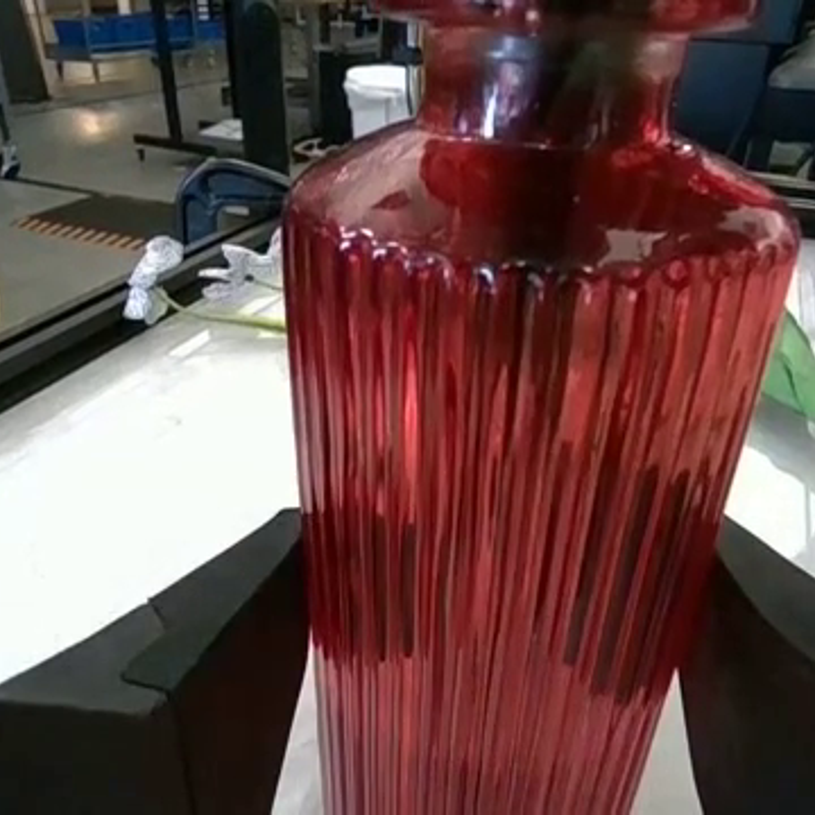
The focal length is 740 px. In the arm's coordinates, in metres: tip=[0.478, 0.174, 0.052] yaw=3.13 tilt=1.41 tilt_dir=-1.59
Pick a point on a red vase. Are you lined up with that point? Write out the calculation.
Red vase: pixel (542, 259)
Spot straight below the gripper: (451, 792)
Error right in the image ≈ 0.000 m
Error up in the image ≈ -0.028 m (as if seen from straight overhead; perspective puts the point's pixel above the landing spot)
Image right, in the arm's axes = (cos(yaw), sin(yaw)) = (cos(3.13), sin(3.13)) = (-1.000, 0.012)
Image up, in the arm's axes = (-sin(yaw), cos(yaw)) = (-0.012, -1.000)
Move = error right × image right + error up × image up = 0.000 × (-1.000, 0.012) + (-0.028) × (-0.012, -1.000) = (0.000, 0.028) m
Target = tip + move = (0.478, 0.174) + (0.000, 0.028) = (0.478, 0.202) m
Length of the move = √(0.000² + 0.028²) = 0.028 m
Lined up (within 0.02 m)? 0.028 ≥ 0.02, so no
